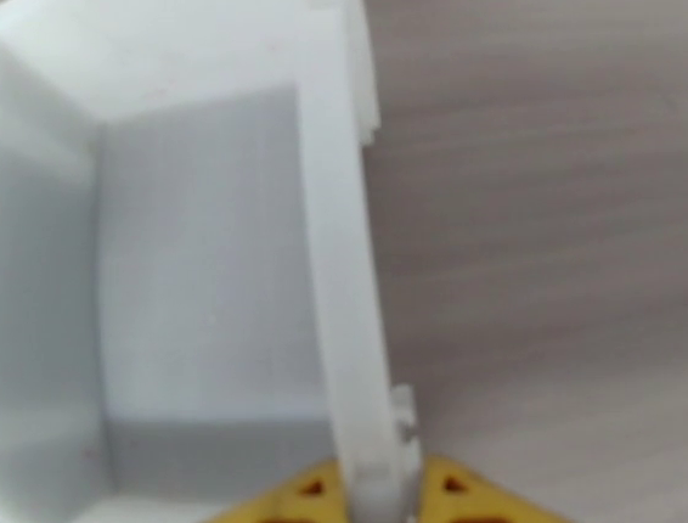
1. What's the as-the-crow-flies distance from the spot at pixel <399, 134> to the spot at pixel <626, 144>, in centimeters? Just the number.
8.2
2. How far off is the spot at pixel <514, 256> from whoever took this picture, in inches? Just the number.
6.1
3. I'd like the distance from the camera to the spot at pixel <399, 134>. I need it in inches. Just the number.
6.6
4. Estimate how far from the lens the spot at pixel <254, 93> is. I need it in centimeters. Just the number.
17.3
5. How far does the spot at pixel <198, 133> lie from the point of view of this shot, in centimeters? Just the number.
17.4
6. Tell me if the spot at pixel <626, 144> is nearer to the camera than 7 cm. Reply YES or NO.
NO
